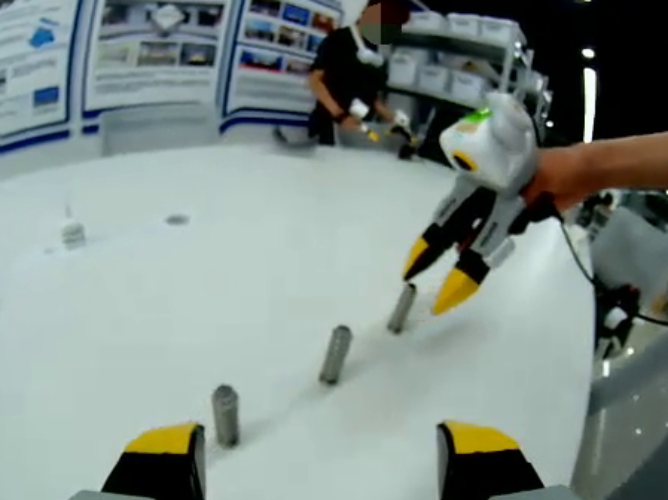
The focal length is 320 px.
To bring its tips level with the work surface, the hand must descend 9.4 centimetres.
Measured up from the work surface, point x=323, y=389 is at 0.0 centimetres.
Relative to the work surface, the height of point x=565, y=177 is 20.8 centimetres.
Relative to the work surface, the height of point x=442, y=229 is 11.0 centimetres.
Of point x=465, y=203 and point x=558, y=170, point x=465, y=203 is lower.
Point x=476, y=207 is 14.3 centimetres above the work surface.
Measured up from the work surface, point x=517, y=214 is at 15.8 centimetres.
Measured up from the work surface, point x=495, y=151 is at 20.2 centimetres.
